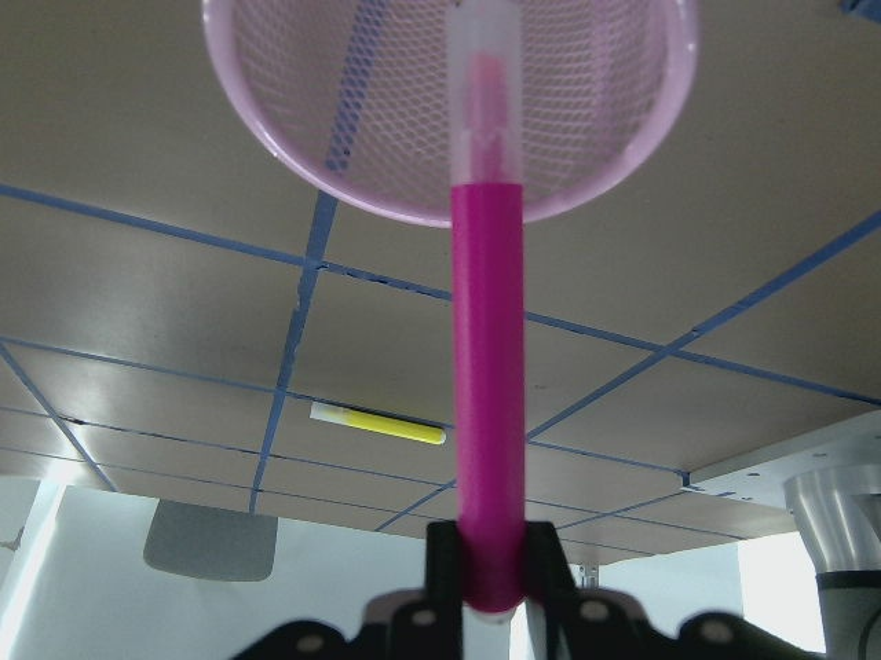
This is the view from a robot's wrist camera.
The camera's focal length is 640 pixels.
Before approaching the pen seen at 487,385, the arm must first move 0.1 inches left and 1.9 inches up.
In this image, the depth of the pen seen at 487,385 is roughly 5.2 inches.
